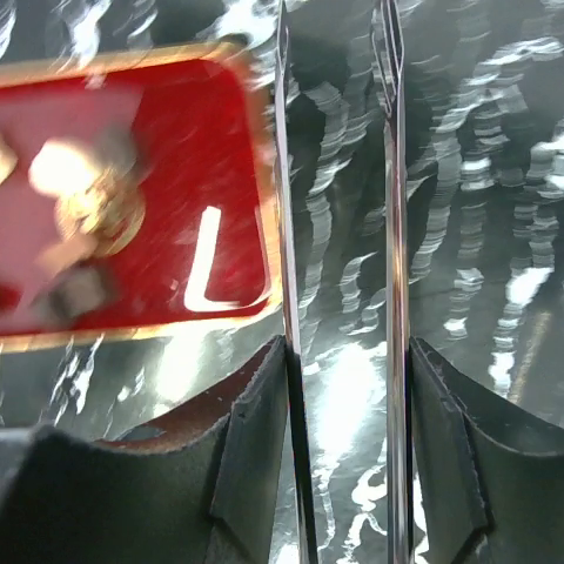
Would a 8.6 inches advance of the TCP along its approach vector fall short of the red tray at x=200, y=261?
No
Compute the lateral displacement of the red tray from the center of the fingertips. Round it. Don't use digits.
Left four inches
